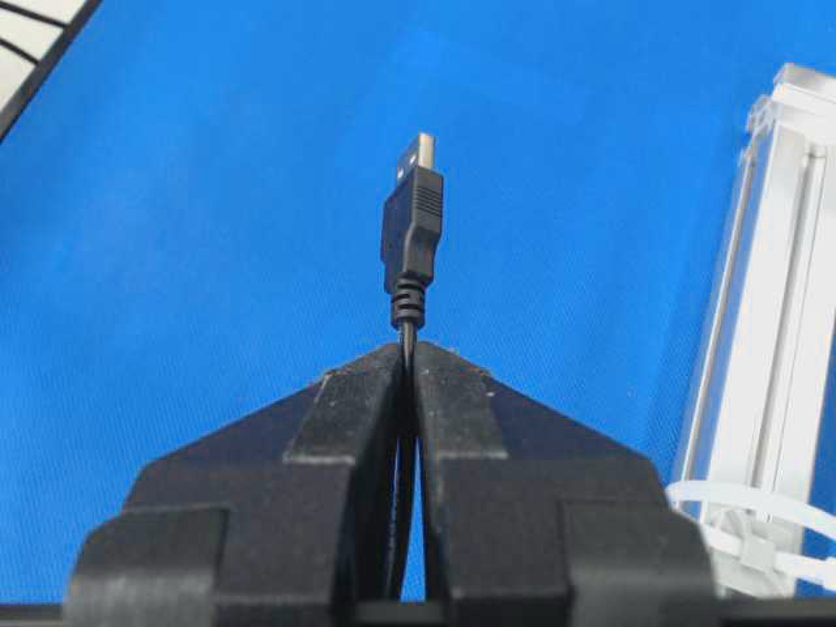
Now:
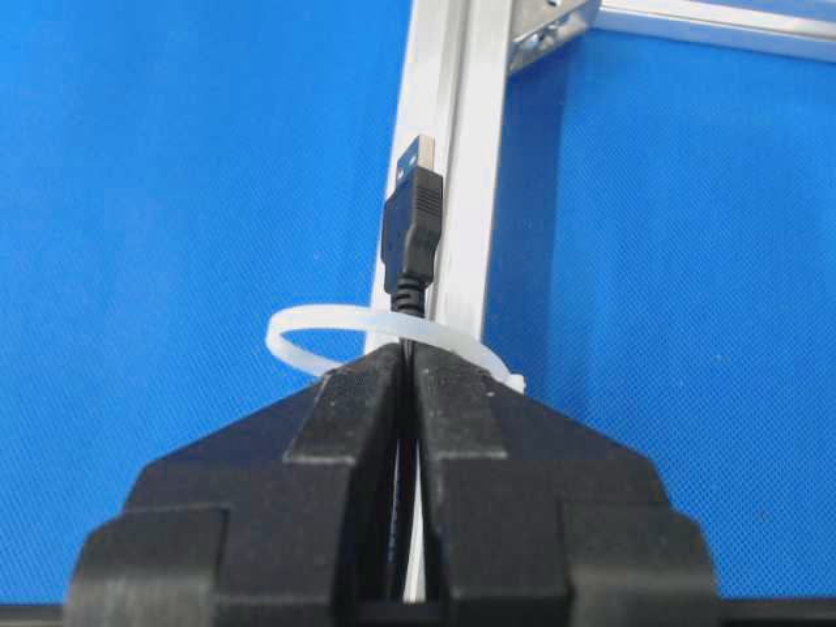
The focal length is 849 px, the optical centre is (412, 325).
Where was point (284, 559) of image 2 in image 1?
on the gripper
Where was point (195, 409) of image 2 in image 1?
hidden
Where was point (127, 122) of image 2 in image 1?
[476, 232]
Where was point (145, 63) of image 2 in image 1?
[495, 179]
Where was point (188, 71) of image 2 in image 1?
[533, 194]
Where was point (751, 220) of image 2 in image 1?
out of view
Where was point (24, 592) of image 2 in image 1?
out of view
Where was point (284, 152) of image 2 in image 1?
[615, 289]
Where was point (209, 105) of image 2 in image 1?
[550, 230]
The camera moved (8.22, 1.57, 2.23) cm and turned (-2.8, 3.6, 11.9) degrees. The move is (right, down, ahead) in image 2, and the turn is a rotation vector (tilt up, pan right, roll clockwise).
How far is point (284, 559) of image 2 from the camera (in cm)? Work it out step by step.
Same point in image 1: it moves with the camera, so can't triangulate
Depth ≈ 7.7 cm
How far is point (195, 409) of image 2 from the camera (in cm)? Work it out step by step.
Same point in image 1: hidden, so can't triangulate
Depth ≈ 22.4 cm
